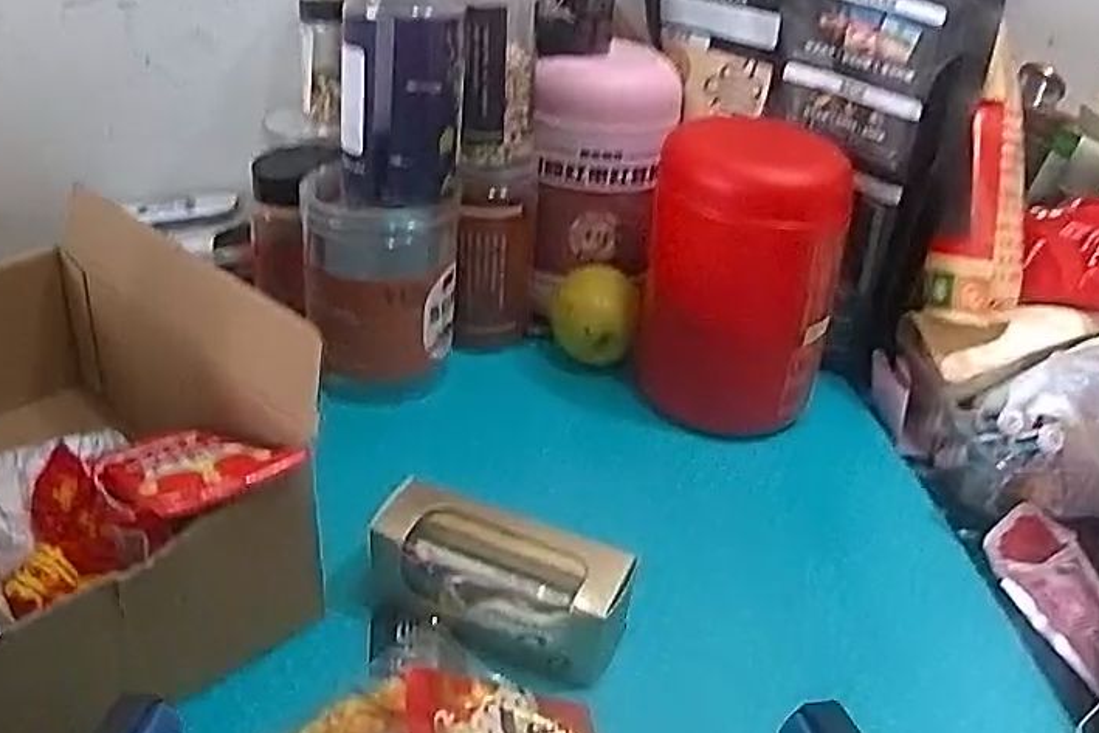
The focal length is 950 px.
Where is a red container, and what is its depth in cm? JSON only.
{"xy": [754, 197], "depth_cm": 41.9}
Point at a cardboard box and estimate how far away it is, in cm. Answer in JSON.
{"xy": [99, 330], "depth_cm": 46.1}
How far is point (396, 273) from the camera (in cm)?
46.6
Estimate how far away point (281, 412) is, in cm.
35.0
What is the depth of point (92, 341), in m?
0.477
